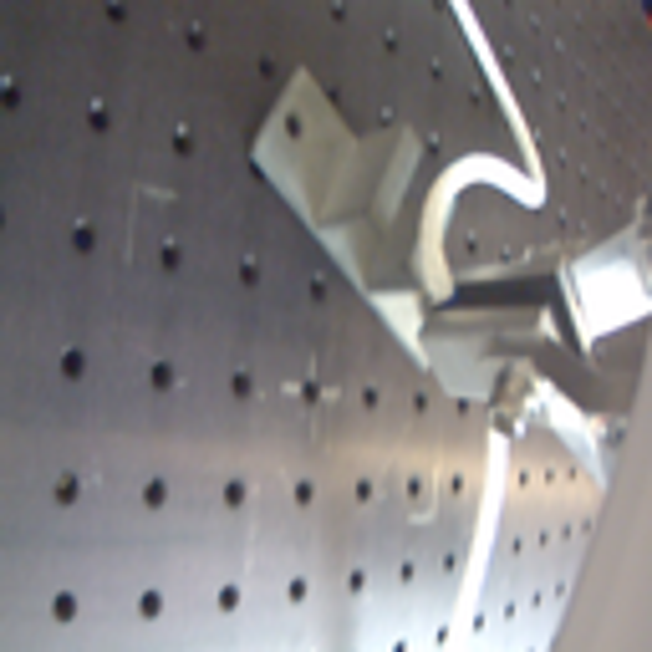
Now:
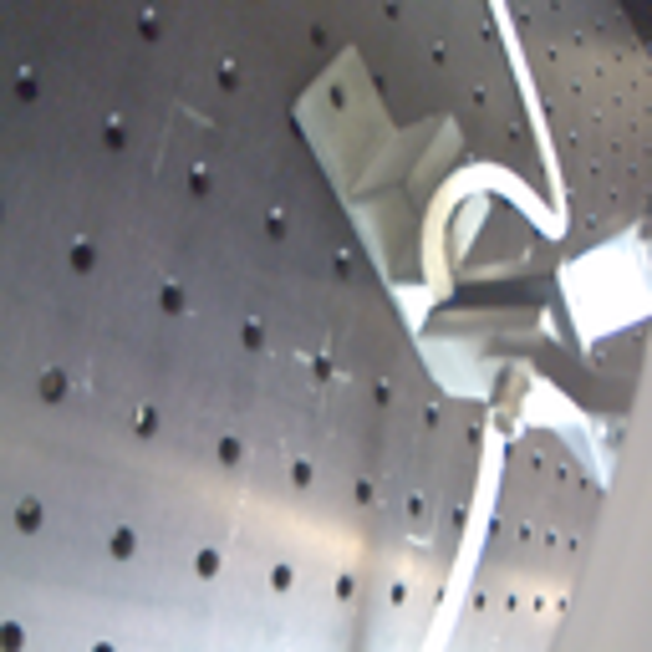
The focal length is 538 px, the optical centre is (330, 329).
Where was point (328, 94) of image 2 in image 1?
[284, 126]
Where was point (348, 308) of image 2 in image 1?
[329, 327]
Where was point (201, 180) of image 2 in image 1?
[172, 254]
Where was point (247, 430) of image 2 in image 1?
[248, 471]
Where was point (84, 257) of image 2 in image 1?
[74, 363]
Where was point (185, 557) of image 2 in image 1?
[208, 599]
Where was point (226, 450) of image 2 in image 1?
[232, 495]
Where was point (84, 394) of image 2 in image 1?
[95, 488]
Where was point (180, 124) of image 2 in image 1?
[144, 206]
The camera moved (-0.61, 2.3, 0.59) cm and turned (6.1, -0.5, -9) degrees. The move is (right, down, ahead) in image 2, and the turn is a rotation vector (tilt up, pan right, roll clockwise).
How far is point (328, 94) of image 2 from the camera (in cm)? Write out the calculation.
Same point in image 1: (284, 126)
Lens distortion: too large to triangulate
Estimated depth ~ 15.8 cm
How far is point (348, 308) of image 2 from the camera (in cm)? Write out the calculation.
Same point in image 1: (329, 327)
Lens distortion: small
Without the rotation = (329, 327) rotated by (-6.1, 0.5, 9) degrees = (330, 384)
Parallax in y = 384 - 308 = 76 px
Pixels from centre = 384 - 329 = 55 px
Depth = (focal length * move down - pixels from centre * move ahead) / parallax = (538 * 2.3 - 55 * 0.59) / 76 = (1237.4 - 32.45) / 76 = 1204.95 / 76 = 15.9 cm
